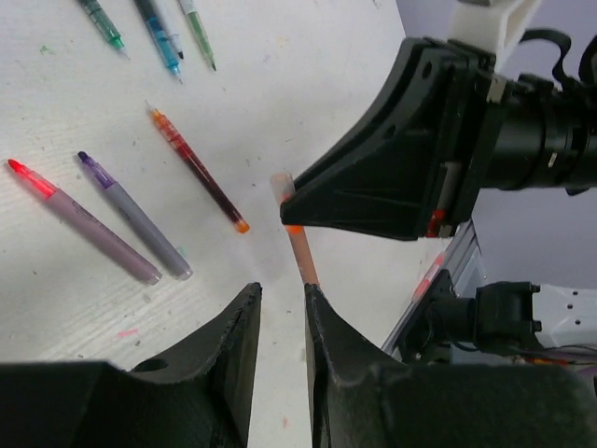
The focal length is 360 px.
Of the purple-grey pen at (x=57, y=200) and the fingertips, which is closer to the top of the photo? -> the purple-grey pen at (x=57, y=200)
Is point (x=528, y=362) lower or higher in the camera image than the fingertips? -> lower
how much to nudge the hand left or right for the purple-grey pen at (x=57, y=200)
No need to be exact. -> 13 cm to the left
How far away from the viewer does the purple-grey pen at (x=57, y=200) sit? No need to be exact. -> 20 cm
